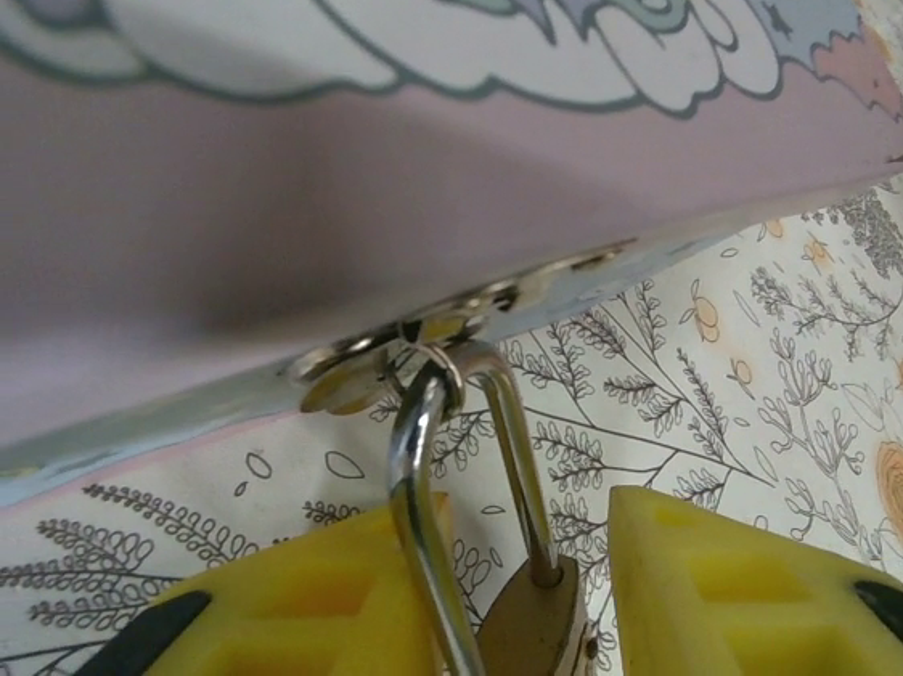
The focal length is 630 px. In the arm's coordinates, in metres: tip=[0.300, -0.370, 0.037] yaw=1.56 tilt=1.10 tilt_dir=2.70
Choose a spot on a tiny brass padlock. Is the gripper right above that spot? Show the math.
Tiny brass padlock: at (539, 620)
Where the gripper would land: (531, 520)
Offset right in the picture ~ 0.005 m
Offset up in the picture ~ -0.014 m
Picture right, in the arm's axes = (cos(yaw), sin(yaw)) = (cos(1.56), sin(1.56)) = (0.011, 1.000)
Picture up, in the arm's axes = (-sin(yaw), cos(yaw)) = (-1.000, 0.011)
Move = offset right * picture right + offset up * picture up = 0.005 * (0.011, 1.000) + (-0.014) * (-1.000, 0.011) = (0.014, 0.005) m
Target = tip + move = (0.300, -0.370) + (0.014, 0.005) = (0.314, -0.365) m
Distance to move = sqrt(0.014**2 + 0.005**2) = 0.015 m
Lined up (within 0.02 m)? 0.015 < 0.02, so yes
